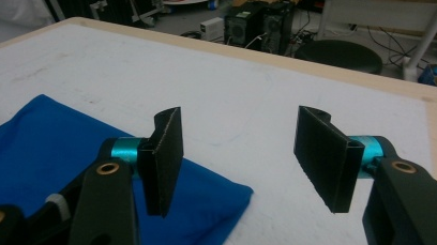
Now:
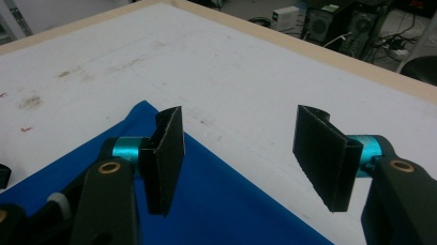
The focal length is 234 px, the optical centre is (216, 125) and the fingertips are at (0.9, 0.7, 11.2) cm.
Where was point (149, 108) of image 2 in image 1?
[46, 99]
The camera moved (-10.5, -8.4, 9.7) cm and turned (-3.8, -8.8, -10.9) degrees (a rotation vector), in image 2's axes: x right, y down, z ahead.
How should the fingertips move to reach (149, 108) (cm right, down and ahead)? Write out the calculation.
Match in image 1: (46, 99)
Lens distortion: small
With the camera's turn undone = (46, 99) rotated by (3.8, 8.8, 10.9) degrees = (102, 60)
Parallax in y = 60 - 108 = -48 px
Pixels from centre = 60 - 125 = -65 px
Depth = (focal length * move down - pixels from centre * move ahead) / parallax = (234 * (-8.4) - (-65) * 9.7) / (-48) = (-1965.6 - (-630.5)) / (-48) = -1335.1 / (-48) = 27.8 cm
Right of the camera = (x - centre x) * depth / focal length = (149 - 216) * 27.8 / 234 = -8.0 cm
Down from the camera = (y - centre y) * depth / focal length = (108 - 125) * 27.8 / 234 = -2.0 cm
Offset = (right, down, depth) - fingertips = (-8.0, -2.0, 27.8) - (0.9, 0.7, 11.2) = (-8.9, -2.7, 16.6) cm
Between the fingers? no
